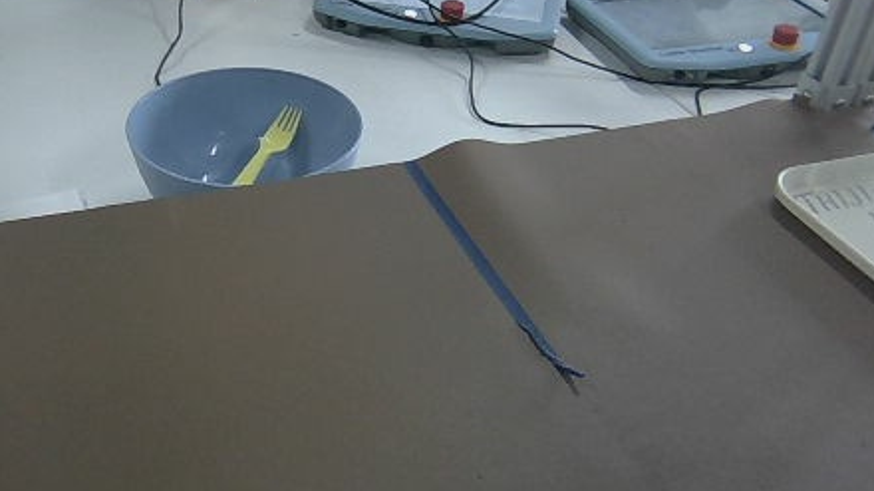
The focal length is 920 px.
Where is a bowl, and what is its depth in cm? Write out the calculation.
Pixel: (195, 128)
Edges: (127, 140), (358, 111)
Apparent size = √((358 - 127)² + (140 - 111)²) = 233 px
True size ≈ 19.6 cm
Depth = focal length · true size / apparent size = 920 · 19.6 / 233 = 77.4 cm
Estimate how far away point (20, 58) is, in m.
1.060
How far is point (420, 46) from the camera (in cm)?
109.9
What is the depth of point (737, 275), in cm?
61.4
